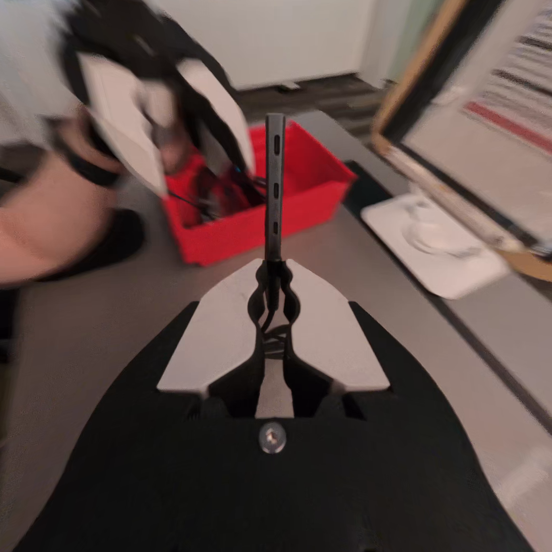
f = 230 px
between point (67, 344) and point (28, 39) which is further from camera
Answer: point (28, 39)
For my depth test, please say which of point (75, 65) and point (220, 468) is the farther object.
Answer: point (75, 65)
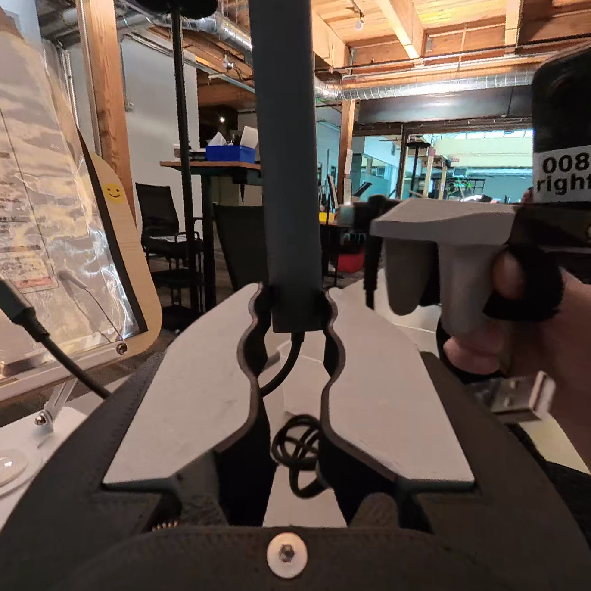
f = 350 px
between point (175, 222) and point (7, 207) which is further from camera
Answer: point (175, 222)
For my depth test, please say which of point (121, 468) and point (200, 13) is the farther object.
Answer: point (200, 13)
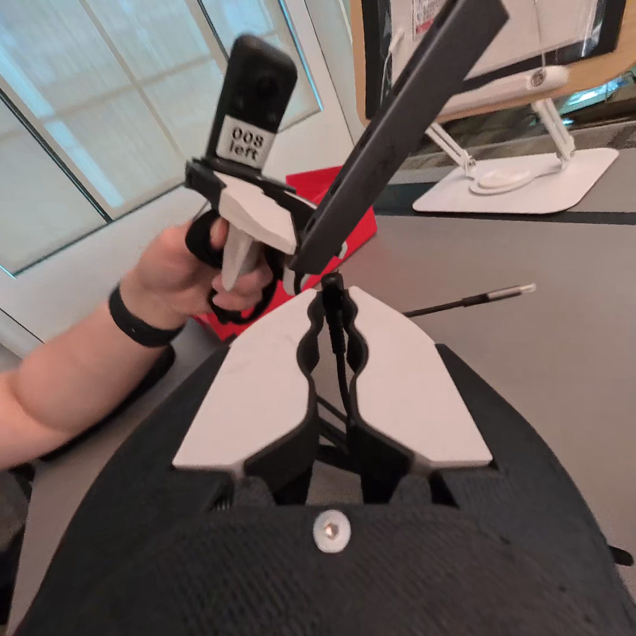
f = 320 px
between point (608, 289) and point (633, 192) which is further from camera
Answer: point (633, 192)
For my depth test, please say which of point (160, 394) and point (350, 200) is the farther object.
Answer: point (160, 394)
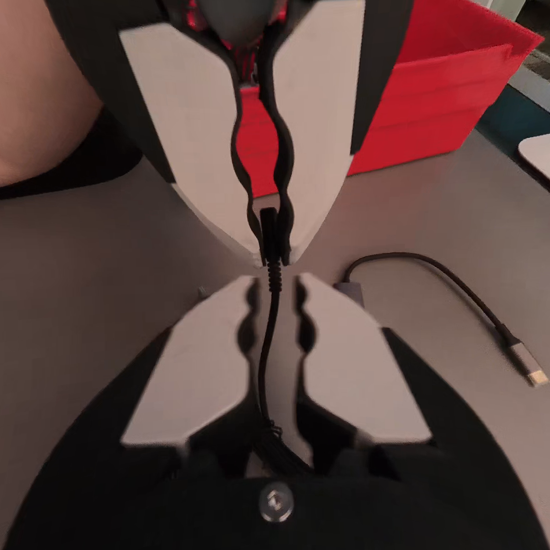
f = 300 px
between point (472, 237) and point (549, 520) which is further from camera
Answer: point (472, 237)
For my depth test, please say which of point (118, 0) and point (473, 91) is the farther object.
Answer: point (473, 91)
